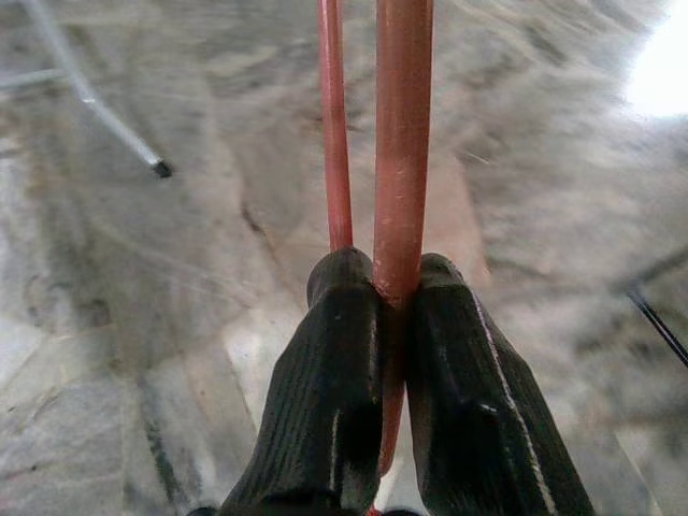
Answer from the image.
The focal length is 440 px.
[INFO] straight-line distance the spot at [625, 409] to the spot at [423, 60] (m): 1.003
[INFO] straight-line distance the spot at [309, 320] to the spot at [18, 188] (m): 1.012
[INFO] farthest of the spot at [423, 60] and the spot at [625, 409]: spot at [625, 409]
